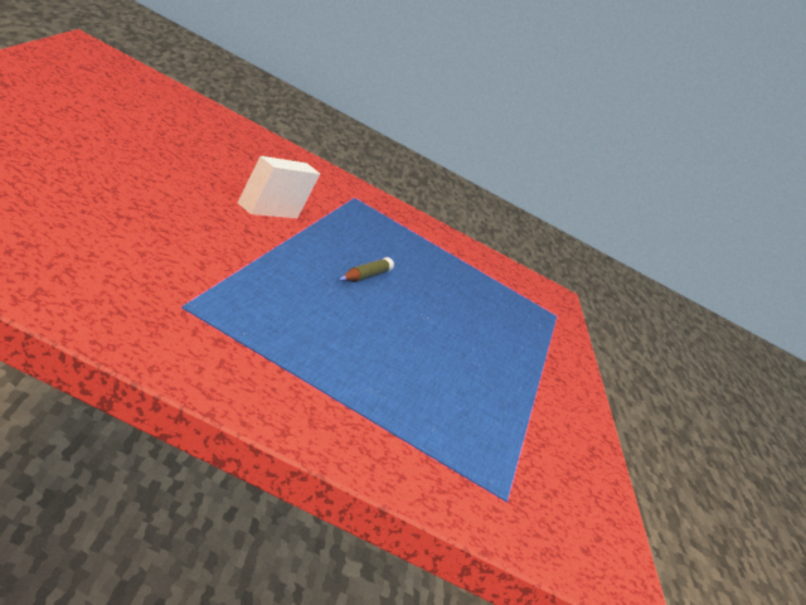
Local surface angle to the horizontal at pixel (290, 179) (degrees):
90
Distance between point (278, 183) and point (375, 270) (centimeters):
12.6
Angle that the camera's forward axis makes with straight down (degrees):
72
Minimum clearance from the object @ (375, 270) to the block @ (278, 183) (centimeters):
9.7
